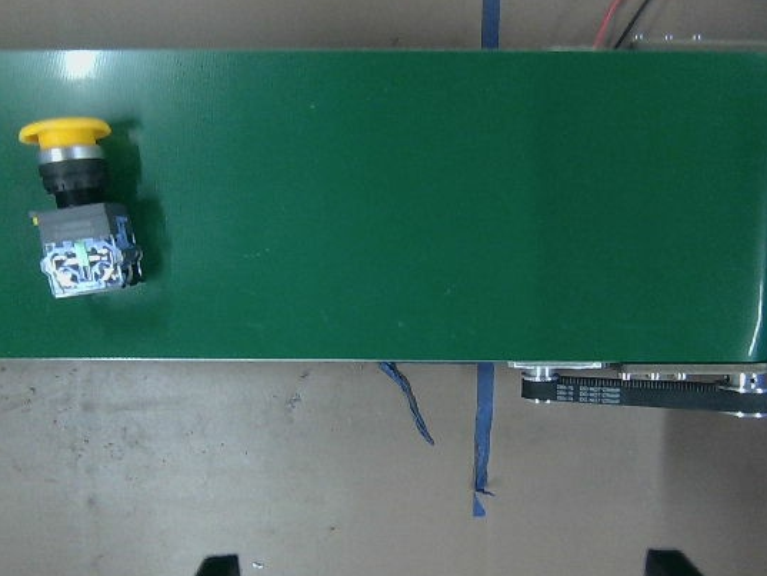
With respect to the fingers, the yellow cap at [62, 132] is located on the left.
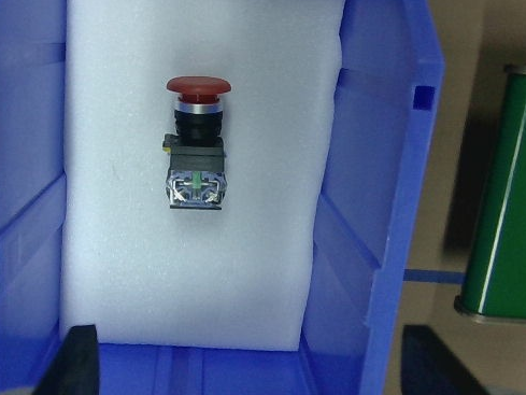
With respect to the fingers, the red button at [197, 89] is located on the left.
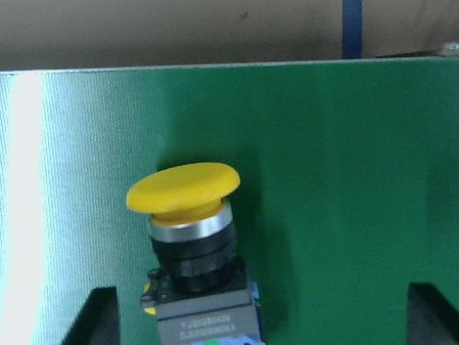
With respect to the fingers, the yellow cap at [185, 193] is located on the left.
